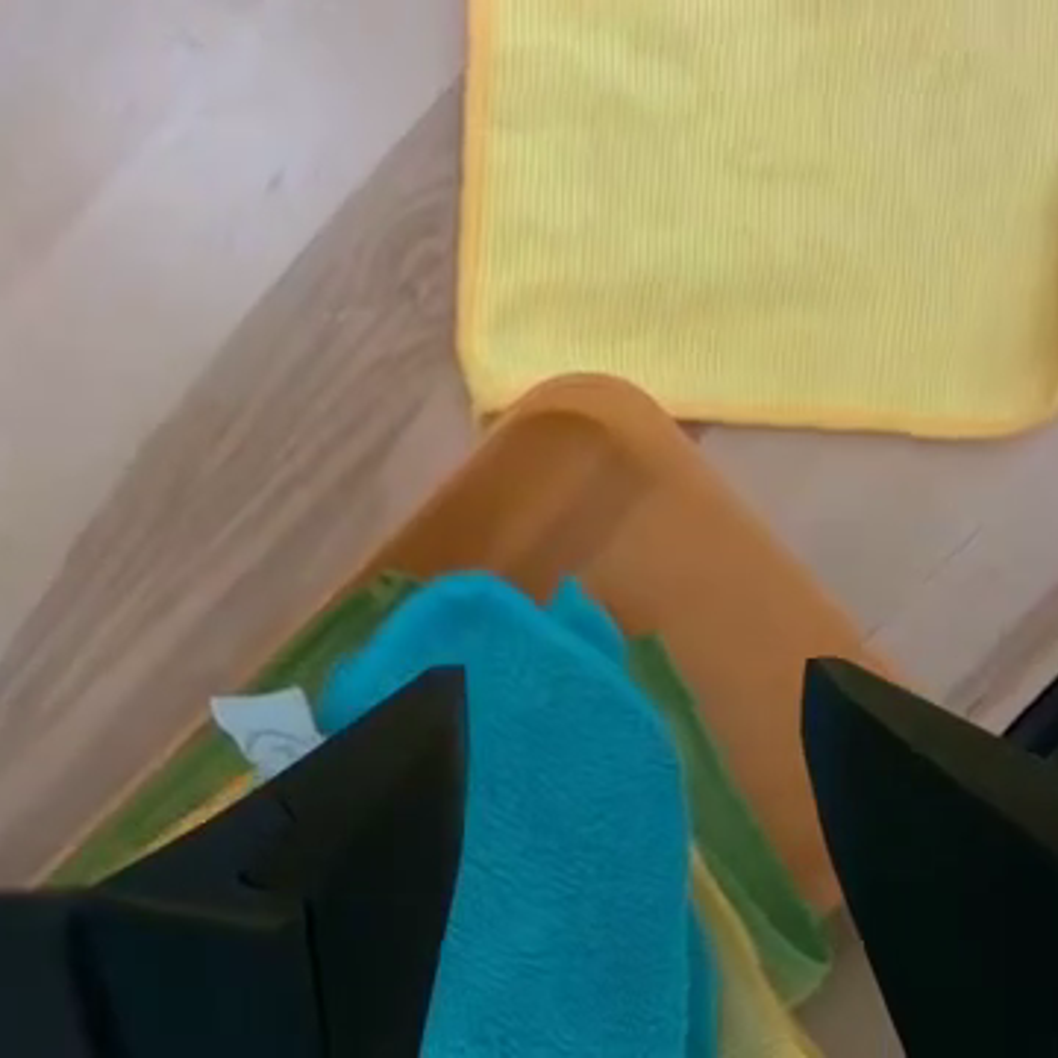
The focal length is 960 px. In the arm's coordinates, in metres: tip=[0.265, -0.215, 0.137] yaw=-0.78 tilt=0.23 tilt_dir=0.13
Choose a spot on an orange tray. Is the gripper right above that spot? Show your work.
Orange tray: at (606, 483)
Where the gripper would land: (508, 522)
Offset right in the picture ≈ 0.026 m
Offset up in the picture ≈ 0.010 m
Picture right, in the arm's axes = (cos(yaw), sin(yaw)) = (cos(-0.78), sin(-0.78)) = (0.711, -0.703)
Picture up, in the arm's axes = (-sin(yaw), cos(yaw)) = (0.703, 0.711)
Move = offset right × picture right + offset up × picture up = 0.026 × (0.711, -0.703) + 0.010 × (0.703, 0.711) = (0.026, -0.011) m
New position = tip + move = (0.265, -0.215) + (0.026, -0.011) = (0.291, -0.226) m
Distance to move = √(0.026² + (-0.011)²) = 0.028 m
Lined up (within 0.02 m)? 0.028 ≥ 0.02, so no
